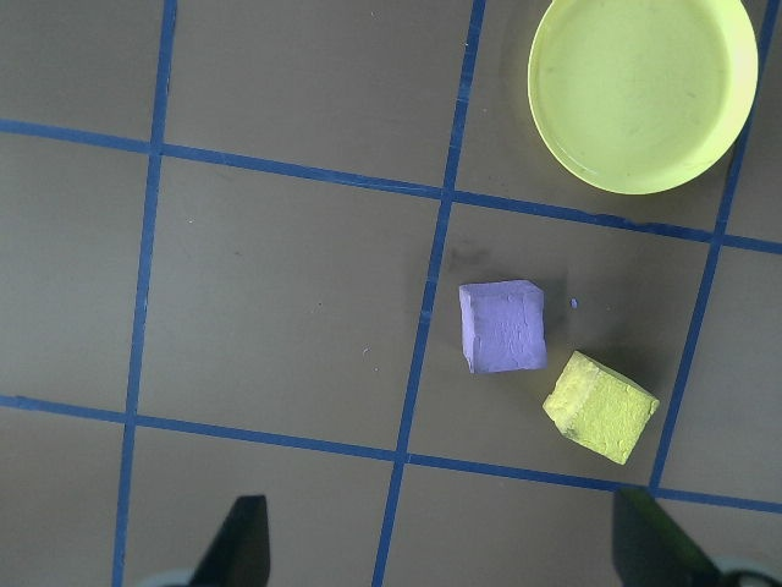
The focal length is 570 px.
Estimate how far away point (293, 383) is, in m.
0.50
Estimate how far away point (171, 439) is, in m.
0.51
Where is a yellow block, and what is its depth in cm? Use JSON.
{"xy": [601, 410], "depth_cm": 44.6}
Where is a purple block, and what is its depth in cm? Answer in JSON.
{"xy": [501, 312], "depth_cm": 43.5}
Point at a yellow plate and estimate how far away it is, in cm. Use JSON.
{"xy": [642, 84], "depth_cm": 46.0}
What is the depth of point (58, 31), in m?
0.45
